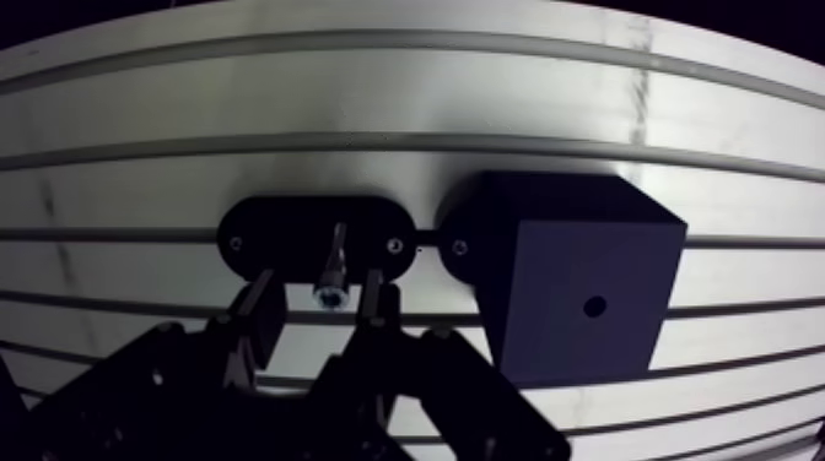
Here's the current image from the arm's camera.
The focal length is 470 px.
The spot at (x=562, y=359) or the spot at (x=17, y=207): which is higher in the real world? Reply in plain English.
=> The spot at (x=562, y=359) is higher.
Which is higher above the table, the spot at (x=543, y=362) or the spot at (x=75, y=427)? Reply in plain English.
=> The spot at (x=75, y=427) is higher.
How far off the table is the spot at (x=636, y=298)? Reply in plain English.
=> It's 7.0 cm up.
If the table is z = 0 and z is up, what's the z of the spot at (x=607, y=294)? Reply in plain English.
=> Its height is 7.0 cm.
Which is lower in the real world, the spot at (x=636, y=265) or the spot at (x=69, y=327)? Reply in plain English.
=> It's the spot at (x=69, y=327).
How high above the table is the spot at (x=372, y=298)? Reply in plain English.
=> Its height is 9.0 cm.
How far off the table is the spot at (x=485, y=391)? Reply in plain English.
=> It's 14.2 cm up.
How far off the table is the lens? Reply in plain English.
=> It's 22.5 cm up.
